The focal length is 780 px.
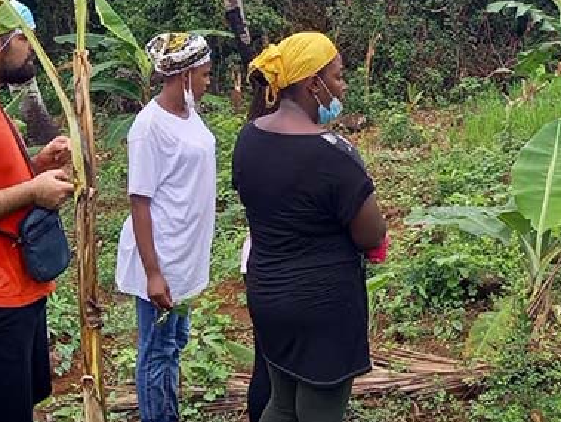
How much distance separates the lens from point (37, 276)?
2.39m

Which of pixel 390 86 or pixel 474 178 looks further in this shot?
pixel 390 86

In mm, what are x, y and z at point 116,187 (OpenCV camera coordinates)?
(-1548, -253, 7734)

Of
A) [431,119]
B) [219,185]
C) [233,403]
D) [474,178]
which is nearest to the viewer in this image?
[233,403]

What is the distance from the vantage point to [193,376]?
3.74 m

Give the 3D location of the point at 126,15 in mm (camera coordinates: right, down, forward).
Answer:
(-2290, -2937, 11743)

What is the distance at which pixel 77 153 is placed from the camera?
5.26 feet

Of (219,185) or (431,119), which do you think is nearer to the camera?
(219,185)

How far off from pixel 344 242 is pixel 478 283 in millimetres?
2267

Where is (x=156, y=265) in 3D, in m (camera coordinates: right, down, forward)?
(-0.43, 0.18, 2.87)

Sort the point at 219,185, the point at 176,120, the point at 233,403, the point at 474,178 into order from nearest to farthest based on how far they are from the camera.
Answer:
1. the point at 176,120
2. the point at 233,403
3. the point at 474,178
4. the point at 219,185

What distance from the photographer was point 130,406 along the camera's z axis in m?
3.66

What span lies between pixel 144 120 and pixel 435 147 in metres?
5.52

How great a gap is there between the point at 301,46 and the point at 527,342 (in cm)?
175

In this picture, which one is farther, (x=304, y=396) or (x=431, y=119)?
(x=431, y=119)

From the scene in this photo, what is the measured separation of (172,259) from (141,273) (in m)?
0.14

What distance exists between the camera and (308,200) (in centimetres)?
219

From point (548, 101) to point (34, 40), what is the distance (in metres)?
6.88

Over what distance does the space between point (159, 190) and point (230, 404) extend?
3.75ft

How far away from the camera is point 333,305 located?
228 centimetres

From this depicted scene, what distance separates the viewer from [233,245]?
19.0ft

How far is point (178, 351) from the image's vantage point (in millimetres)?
3160

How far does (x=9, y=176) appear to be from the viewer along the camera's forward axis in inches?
94.0
